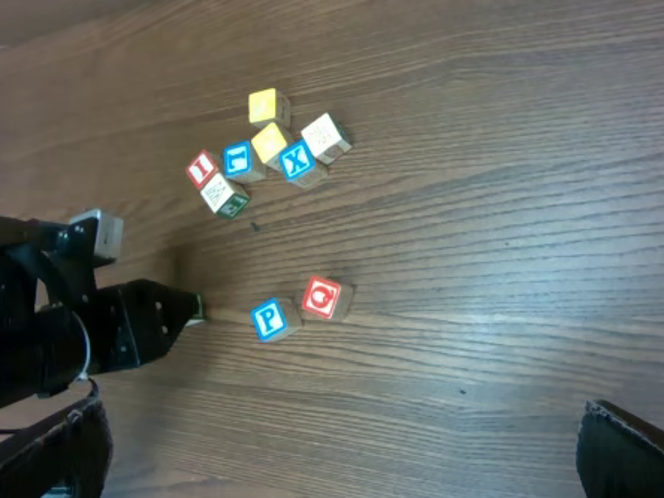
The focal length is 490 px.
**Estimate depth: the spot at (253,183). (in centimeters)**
49.2

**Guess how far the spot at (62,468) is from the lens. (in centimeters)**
8.0

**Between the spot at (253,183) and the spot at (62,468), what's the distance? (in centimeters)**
42.6

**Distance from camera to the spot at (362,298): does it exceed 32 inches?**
no

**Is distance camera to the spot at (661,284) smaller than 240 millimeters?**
no

